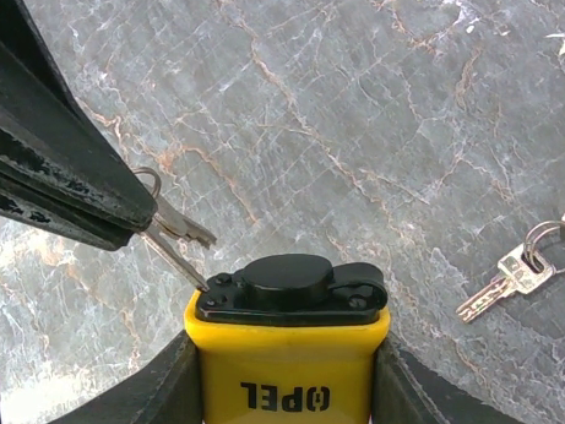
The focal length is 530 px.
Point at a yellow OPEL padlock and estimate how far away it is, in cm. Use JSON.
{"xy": [288, 319], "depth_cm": 12.4}
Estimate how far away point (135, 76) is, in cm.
30.5
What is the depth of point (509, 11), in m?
0.238
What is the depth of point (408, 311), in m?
0.225
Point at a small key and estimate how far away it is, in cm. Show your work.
Location: (520, 278)
Opposite edges: (461, 318), (541, 256)
Apparent size = √((541 − 461)² + (318 − 256)²) = 101 px
Real size ≈ 4.0 cm
Distance = focal length × real size ÷ apparent size = 530 × 4.0 ÷ 101 = 21.0 cm
